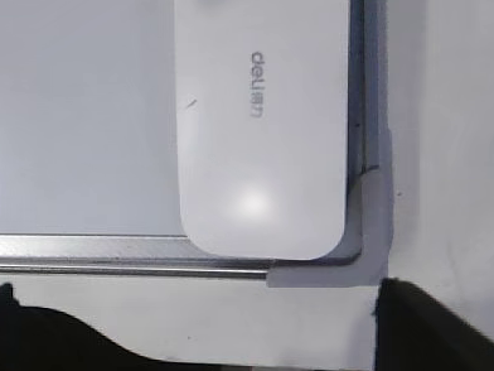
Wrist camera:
<question>How big is the gap between the gripper tips and the eraser seen at <264, 88>?</question>
<answer>11.5cm</answer>
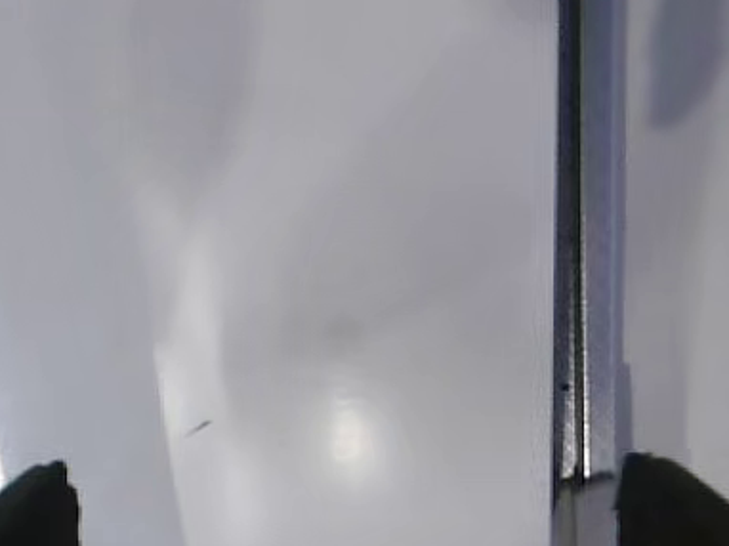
<question>How big is the gap between the gripper tips and the eraser?</question>
<answer>3.4cm</answer>
